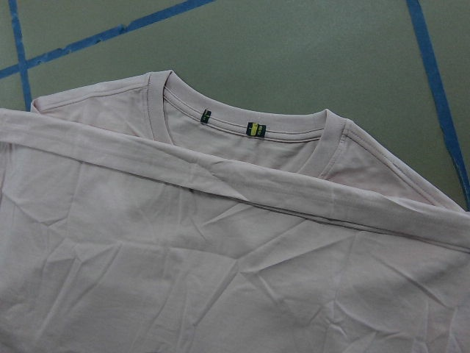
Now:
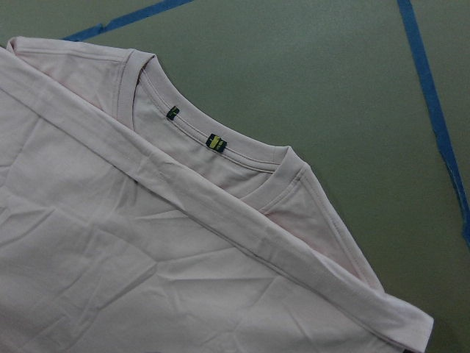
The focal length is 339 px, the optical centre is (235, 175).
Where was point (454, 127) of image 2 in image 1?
[461, 124]
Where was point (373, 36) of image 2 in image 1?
[383, 36]
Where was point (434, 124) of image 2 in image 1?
[441, 121]
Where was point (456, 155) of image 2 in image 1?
[462, 150]
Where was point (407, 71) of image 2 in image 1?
[415, 70]
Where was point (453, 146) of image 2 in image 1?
[460, 142]
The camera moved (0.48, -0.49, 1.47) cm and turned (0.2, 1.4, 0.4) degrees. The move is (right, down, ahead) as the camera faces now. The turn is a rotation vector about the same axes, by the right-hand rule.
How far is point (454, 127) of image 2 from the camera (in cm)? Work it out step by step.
Match in image 1: (461, 124)
Lens distortion: small
Corrected for the turn = (461, 124) rotated by (-0.2, -1.4, -0.4) degrees = (449, 124)
Parallax in x = 449 − 454 = -5 px, too small to triangulate
Depth by eye ≈ 26.1 cm
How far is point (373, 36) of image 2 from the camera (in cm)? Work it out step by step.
Match in image 1: (383, 36)
Lens distortion: small
Corrected for the turn = (383, 36) rotated by (-0.2, -1.4, -0.4) degrees = (372, 38)
Parallax in y = 38 − 36 = 2 px, too small to triangulate
Depth by eye ≈ 27.8 cm
